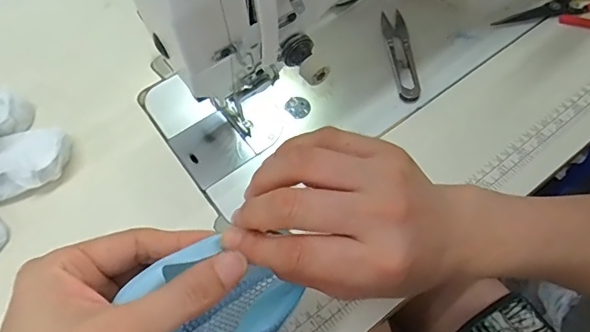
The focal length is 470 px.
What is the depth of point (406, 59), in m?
0.473
